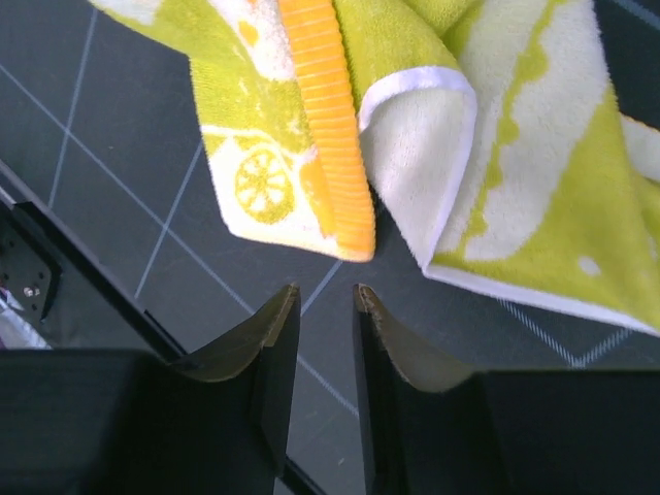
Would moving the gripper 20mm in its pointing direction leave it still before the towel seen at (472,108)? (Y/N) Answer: Y
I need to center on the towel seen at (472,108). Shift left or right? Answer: right
